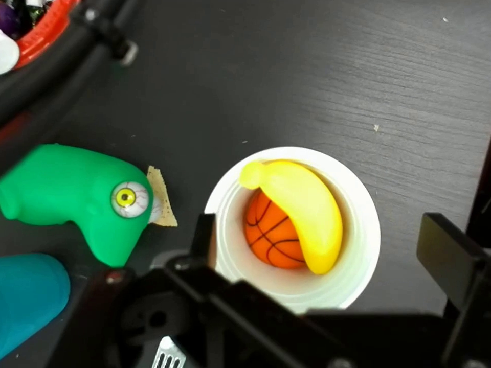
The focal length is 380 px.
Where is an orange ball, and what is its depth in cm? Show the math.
Location: (269, 235)
Edges: (252, 197), (287, 267)
Size in the image = √((287 − 252)² + (267 − 197)²) = 78 px
Physical size ≈ 5.5 cm
Depth = focal length × physical size ÷ size in the image = 380 × 5.5 ÷ 78 = 26.8 cm
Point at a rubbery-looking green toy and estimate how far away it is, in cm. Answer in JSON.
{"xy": [68, 189], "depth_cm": 27.8}
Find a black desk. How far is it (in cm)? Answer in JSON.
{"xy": [334, 87], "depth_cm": 32.0}
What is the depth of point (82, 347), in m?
0.082
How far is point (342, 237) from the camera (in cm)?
23.4
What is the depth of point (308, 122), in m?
0.322
